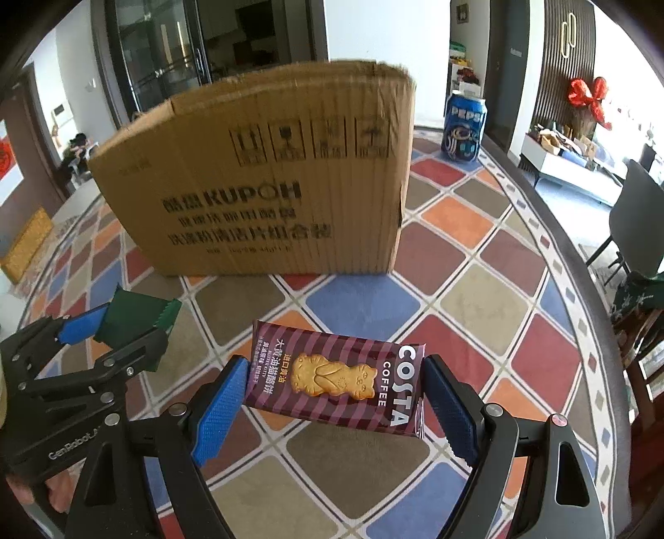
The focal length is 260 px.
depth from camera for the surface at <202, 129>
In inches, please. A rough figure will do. 4
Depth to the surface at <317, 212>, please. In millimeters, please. 155
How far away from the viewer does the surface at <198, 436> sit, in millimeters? 60
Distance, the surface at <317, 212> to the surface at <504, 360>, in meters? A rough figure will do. 0.17
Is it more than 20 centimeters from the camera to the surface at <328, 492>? No.
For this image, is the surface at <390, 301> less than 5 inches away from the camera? No.
